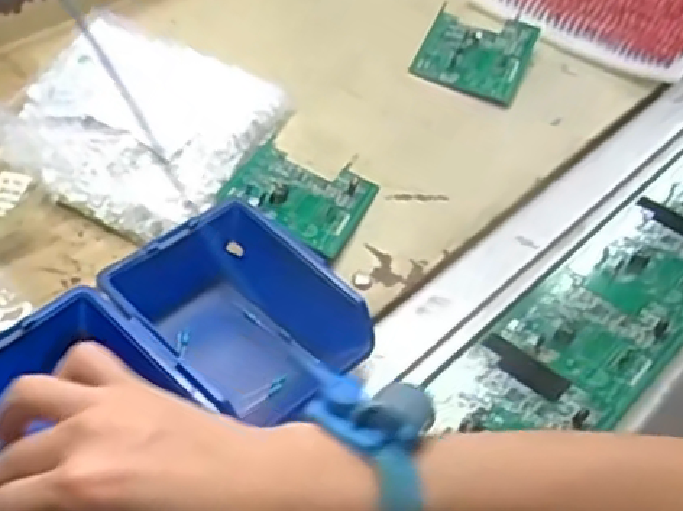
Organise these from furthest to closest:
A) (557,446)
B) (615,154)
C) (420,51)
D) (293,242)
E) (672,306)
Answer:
(420,51)
(615,154)
(672,306)
(293,242)
(557,446)

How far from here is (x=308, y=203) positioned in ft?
1.998

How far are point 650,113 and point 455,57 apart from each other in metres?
0.175

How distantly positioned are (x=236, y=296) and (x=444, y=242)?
17.5cm

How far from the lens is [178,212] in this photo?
56.5 centimetres

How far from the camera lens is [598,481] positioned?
1.127 feet

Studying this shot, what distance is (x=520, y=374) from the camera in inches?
21.75

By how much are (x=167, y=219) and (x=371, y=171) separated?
183mm

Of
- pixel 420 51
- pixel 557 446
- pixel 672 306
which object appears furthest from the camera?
pixel 420 51

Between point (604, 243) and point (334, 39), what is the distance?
0.303 meters

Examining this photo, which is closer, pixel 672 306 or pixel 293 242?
pixel 293 242

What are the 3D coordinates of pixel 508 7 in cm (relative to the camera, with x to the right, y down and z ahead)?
(16.3, -24.8, 88.1)

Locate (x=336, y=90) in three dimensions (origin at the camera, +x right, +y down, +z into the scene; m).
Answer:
(-0.007, -0.143, 0.734)

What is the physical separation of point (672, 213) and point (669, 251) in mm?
51

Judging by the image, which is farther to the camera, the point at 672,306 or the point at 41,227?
the point at 672,306

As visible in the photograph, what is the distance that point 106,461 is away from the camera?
0.934ft

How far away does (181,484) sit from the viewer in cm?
29.0

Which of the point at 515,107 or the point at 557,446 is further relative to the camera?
the point at 515,107

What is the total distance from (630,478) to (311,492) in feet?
0.431

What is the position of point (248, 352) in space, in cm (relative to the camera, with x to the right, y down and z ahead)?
(-6.1, 6.3, 52.8)

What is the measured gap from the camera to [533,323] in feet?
1.900

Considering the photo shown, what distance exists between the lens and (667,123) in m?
0.770

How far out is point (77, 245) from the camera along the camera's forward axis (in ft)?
1.809
